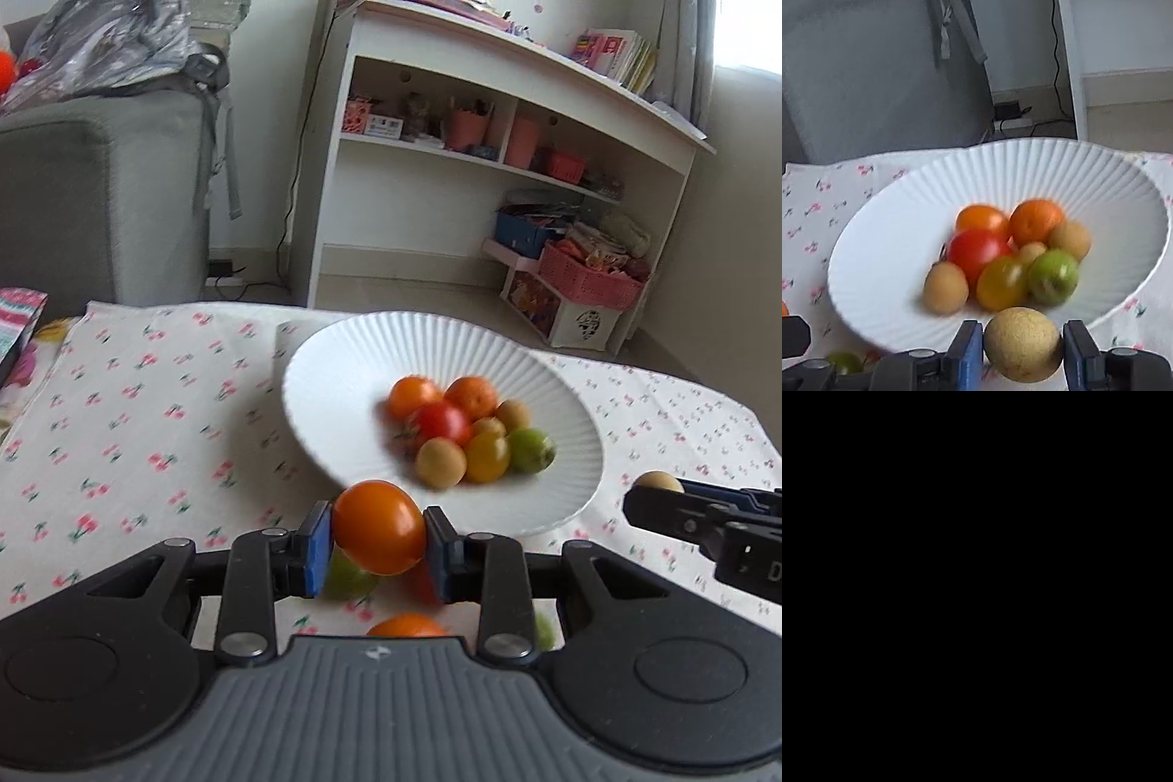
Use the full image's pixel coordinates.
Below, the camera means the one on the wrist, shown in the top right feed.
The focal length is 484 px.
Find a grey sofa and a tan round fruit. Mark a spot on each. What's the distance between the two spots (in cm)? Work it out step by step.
Grey sofa: pixel (832, 59), depth ≈ 52.7 cm
Tan round fruit: pixel (1023, 344), depth ≈ 13.2 cm
Offset across the image ≈ 32.3 cm
Depth offset = 52.7 − 13.2 = 39.5 cm
Total distance = √(offset across the image² + depth offset²) = √(32.3² + 39.5²) = 51.0 cm
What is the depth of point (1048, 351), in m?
0.133
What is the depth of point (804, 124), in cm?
48.0
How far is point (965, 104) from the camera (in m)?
1.011
